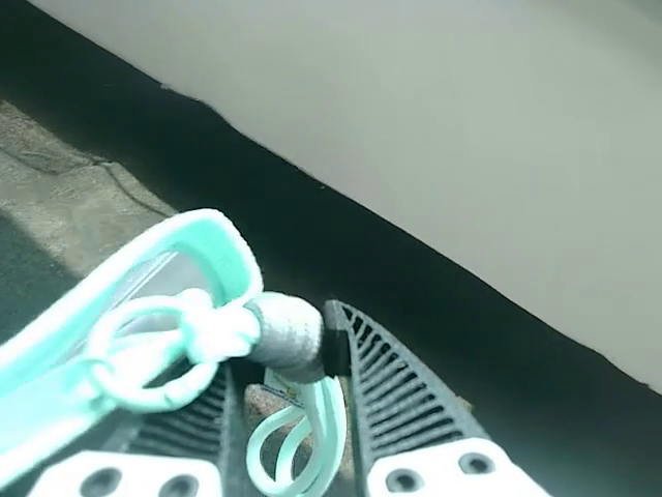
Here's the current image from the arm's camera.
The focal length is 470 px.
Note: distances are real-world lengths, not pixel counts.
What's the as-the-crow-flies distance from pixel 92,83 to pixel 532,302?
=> roughly 0.390 meters
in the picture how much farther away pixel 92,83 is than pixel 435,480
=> roughly 0.301 meters
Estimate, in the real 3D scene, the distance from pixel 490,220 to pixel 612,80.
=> roughly 0.125 meters
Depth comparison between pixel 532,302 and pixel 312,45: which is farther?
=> pixel 532,302
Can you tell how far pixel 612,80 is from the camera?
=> roughly 0.255 meters
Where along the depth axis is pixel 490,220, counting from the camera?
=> roughly 0.352 meters
